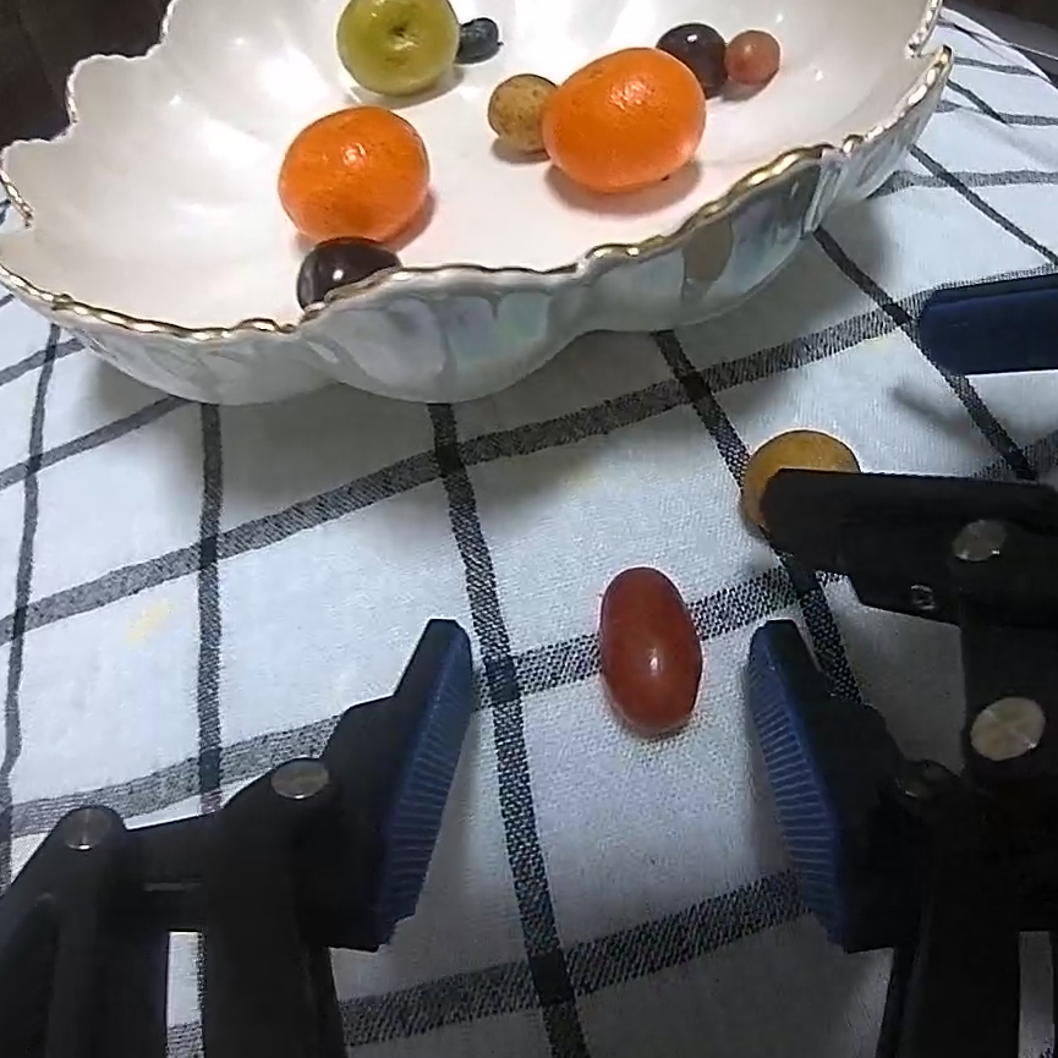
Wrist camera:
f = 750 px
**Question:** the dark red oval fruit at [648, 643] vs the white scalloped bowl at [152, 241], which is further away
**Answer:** The white scalloped bowl is more distant.

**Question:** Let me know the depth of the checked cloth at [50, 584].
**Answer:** That's 15.1 centimetres.

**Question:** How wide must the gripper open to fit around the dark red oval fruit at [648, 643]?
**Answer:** Close to 1.7 centimetres.

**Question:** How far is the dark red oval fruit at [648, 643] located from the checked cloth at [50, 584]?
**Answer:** roughly 15.1 centimetres

